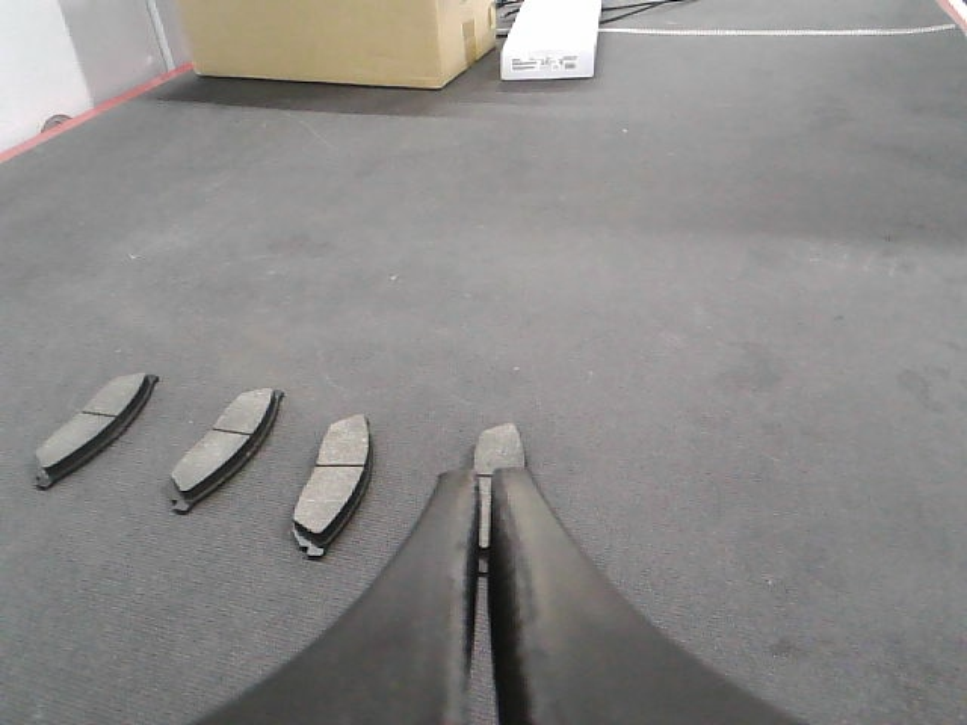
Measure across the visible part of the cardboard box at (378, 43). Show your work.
Real size ≈ 50.2 cm
Endpoints: (189, 43), (493, 43)
Size in pixels = 493 − 189 = 304 px
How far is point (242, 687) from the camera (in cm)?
37.3
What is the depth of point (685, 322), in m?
0.596
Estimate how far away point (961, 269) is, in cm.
63.0
